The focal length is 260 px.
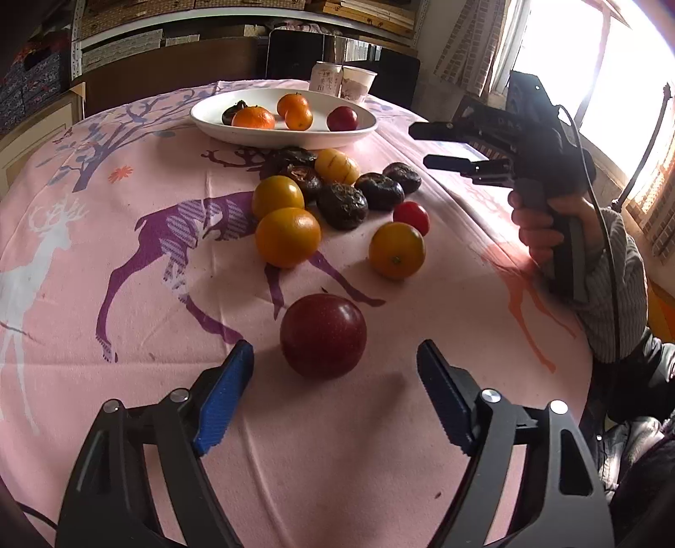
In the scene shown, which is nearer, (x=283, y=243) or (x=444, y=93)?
(x=283, y=243)

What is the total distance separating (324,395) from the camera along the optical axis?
0.372 feet

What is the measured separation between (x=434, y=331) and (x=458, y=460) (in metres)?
0.078

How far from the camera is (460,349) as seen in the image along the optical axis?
0.139 m

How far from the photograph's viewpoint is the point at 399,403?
0.375 feet

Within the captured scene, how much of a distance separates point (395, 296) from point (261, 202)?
107 mm

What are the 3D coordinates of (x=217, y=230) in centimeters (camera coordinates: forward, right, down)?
(17.1, -8.4, -3.4)

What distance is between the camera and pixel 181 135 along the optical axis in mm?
263

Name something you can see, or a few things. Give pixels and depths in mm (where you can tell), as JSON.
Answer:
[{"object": "small red fruit", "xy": [411, 216], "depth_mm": 192}, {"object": "white oval plate", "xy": [363, 126]}, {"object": "dark red plum", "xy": [323, 335], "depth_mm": 96}]

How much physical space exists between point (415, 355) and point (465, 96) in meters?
1.039

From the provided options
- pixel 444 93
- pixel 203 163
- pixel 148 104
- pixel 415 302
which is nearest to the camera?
pixel 415 302

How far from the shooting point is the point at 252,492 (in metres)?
0.077

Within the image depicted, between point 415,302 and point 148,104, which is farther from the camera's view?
point 148,104

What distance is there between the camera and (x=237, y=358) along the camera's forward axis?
98 mm

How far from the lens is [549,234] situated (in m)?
0.166

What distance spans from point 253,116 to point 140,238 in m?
0.165

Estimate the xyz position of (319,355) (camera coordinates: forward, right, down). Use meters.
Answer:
(0.096, -0.006, 0.030)

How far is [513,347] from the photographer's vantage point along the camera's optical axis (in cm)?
14.4
